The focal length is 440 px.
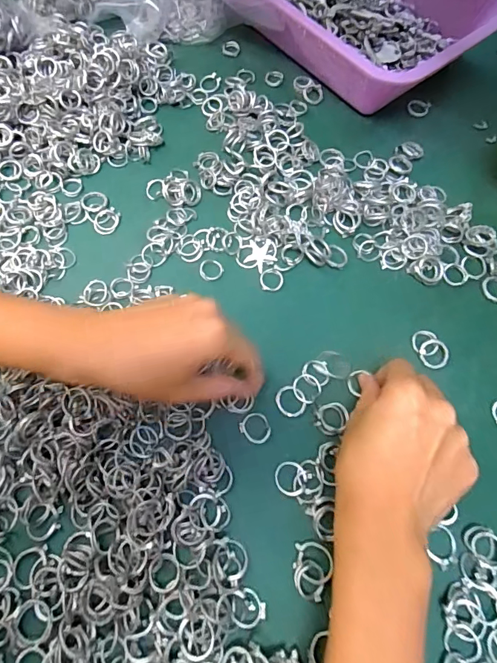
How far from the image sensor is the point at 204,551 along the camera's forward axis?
12.59 inches

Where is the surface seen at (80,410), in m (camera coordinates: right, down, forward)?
(-0.120, 0.052, 0.323)

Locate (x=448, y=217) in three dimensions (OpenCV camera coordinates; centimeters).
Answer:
(18.2, -10.8, 41.1)

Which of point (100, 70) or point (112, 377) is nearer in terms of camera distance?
point (112, 377)

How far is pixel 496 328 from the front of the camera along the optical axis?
1.300 feet

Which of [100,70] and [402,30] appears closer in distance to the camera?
[100,70]

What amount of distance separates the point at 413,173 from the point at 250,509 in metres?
0.34

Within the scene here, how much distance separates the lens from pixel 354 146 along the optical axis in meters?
0.44

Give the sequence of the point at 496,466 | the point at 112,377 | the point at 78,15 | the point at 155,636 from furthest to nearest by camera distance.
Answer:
the point at 78,15 > the point at 496,466 > the point at 155,636 > the point at 112,377

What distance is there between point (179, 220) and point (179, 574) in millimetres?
264

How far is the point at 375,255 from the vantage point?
1.323 feet

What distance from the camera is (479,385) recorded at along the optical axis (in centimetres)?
37.8

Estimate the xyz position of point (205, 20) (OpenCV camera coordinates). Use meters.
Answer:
(-0.050, -0.372, 0.464)

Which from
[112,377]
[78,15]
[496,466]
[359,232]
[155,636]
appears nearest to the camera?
[112,377]

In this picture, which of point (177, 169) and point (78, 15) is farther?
point (78, 15)

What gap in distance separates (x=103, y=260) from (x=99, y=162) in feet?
0.36

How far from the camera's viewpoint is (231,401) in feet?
1.14

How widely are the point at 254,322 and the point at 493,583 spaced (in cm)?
22.3

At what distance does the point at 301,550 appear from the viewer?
1.080 feet

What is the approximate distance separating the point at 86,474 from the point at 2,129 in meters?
0.32

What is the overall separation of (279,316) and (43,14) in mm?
449

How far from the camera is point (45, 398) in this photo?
0.32m

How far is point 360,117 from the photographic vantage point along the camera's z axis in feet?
1.48
